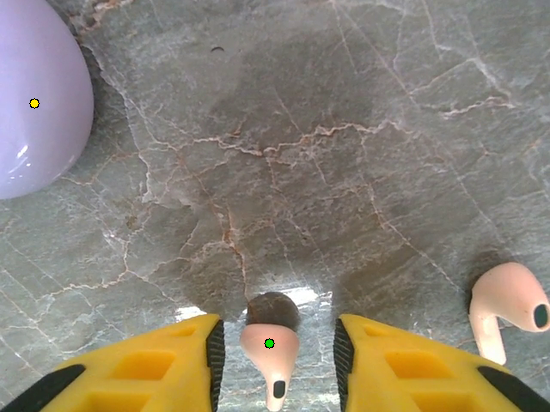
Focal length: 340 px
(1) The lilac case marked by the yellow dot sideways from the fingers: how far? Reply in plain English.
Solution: About 0.047 metres to the left, I think.
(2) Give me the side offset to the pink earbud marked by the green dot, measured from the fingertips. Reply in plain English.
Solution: 0.003 metres to the left.
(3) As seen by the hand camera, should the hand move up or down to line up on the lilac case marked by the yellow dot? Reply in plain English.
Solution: Camera frame says up.
